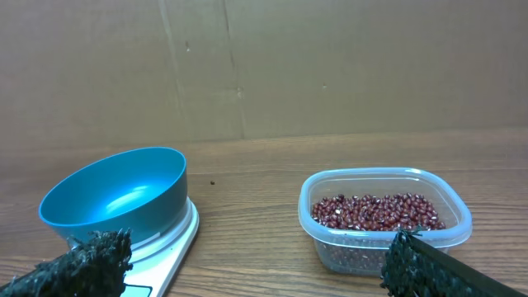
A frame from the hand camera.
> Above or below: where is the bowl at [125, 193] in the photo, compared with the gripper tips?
above
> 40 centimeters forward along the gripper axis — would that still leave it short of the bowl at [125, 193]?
nope
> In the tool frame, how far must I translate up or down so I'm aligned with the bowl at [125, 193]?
down: 6.2 inches
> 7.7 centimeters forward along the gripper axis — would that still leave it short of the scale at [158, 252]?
yep
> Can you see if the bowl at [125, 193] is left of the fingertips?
yep
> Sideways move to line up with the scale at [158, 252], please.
left: 4.8 inches
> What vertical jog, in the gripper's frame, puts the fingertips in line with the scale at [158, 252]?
down: 6.7 inches
